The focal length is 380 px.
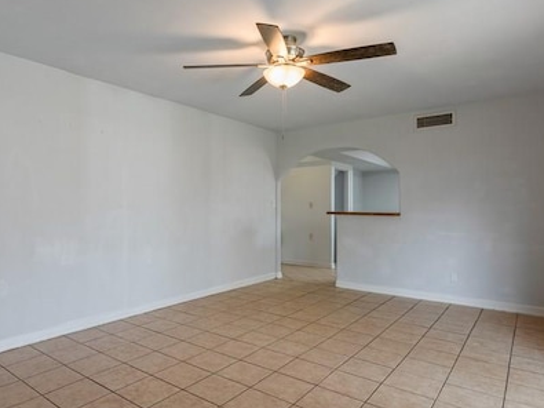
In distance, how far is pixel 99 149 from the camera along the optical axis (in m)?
3.68

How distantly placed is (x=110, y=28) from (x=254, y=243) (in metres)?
4.07

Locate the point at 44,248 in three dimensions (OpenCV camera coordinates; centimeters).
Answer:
(-211, 42, 318)

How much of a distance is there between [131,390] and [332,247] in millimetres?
5996

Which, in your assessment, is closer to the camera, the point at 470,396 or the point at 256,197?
the point at 470,396

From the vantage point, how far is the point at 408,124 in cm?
545

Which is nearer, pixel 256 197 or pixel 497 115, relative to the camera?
pixel 497 115

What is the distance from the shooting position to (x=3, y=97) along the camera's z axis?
2.89m

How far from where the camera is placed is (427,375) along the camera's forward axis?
9.72 feet

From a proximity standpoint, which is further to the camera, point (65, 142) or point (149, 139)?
point (149, 139)

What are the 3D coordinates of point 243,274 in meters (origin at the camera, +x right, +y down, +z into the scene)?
(-0.49, 1.10, 5.84)

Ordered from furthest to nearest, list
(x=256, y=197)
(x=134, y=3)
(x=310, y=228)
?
(x=310, y=228) → (x=256, y=197) → (x=134, y=3)

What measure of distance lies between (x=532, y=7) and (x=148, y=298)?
4.20 metres

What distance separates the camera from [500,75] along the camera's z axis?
4119mm

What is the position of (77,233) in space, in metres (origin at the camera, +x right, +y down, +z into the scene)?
(-1.94, 0.29, 3.47)

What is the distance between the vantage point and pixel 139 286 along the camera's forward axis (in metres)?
4.15

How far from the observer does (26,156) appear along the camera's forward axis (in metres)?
3.05

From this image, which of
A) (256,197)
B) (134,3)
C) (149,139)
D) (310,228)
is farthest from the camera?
(310,228)

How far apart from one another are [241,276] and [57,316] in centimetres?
295

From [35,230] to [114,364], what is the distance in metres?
1.41

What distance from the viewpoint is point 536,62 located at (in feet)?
12.6

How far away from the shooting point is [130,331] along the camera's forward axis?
3535mm

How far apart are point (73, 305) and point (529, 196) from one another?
5.13 m
